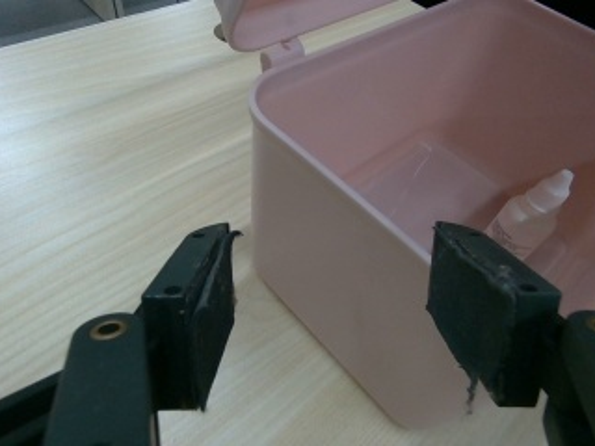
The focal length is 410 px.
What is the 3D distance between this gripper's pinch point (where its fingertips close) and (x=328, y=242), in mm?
52

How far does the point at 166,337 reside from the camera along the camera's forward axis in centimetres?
7.0

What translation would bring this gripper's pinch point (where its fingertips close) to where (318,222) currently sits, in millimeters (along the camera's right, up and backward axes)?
(-2, 8, -48)

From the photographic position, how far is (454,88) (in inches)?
11.74

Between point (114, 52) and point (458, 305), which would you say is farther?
point (114, 52)

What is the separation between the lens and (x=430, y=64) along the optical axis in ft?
0.86

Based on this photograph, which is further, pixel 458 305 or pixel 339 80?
pixel 339 80

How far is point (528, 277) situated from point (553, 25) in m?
0.24

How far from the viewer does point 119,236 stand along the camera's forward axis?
10.25 inches

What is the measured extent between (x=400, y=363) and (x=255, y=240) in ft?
0.32

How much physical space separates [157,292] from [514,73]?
0.28m

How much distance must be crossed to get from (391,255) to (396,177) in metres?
0.20

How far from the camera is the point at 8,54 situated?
0.36m

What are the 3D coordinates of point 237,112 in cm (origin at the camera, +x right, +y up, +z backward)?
(-5.2, 9.6, -34.9)

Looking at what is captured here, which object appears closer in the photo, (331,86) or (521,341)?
(521,341)

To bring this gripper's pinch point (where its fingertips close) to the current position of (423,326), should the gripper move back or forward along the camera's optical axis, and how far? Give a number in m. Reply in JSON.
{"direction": "forward", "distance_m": 0.029}

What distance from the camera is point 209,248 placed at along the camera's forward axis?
0.09 m

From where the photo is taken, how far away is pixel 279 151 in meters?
0.15

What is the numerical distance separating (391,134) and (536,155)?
10.2cm

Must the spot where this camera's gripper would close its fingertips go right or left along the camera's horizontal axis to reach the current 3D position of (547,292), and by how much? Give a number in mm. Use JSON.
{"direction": "right", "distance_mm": 32}

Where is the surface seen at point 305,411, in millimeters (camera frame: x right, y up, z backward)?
(4, -99, -210)

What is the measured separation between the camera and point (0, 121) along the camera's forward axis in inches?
12.19

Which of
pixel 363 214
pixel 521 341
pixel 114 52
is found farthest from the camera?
pixel 114 52

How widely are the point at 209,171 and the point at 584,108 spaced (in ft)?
0.83

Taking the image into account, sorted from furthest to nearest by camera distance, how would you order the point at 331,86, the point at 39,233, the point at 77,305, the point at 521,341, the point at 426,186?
the point at 426,186
the point at 39,233
the point at 77,305
the point at 331,86
the point at 521,341

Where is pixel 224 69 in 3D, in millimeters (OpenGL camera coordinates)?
(-70, 147, -387)

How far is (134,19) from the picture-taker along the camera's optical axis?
423 mm
